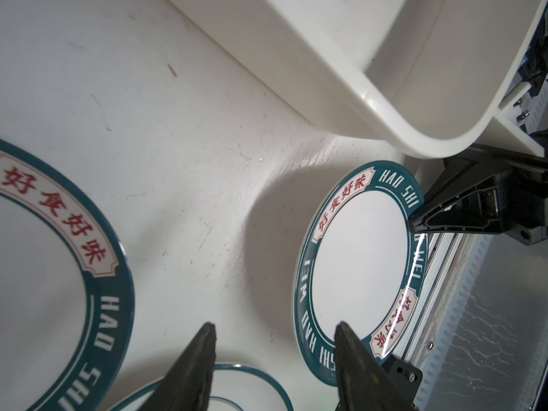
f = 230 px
distance camera point (406, 187)
In mm, please. No need to be exact.

The camera is 220 mm from point (406, 187).

Kindly provide the distance between point (287, 259) and point (406, 187). In mm, please. No need to be exact.

roughly 131 mm

Camera distance of point (362, 240) in mm? No need to be exact.

I'd estimate 224 mm.

Compared with point (279, 115), is point (109, 329) closer to the camera?

yes

Estimate the distance from the camera to point (287, 259). In mm, please. No need to be exact.

It's 196 mm away.

Compare the depth of point (22, 238) and point (132, 351); which is closer to the camera?

Point (22, 238) is closest.

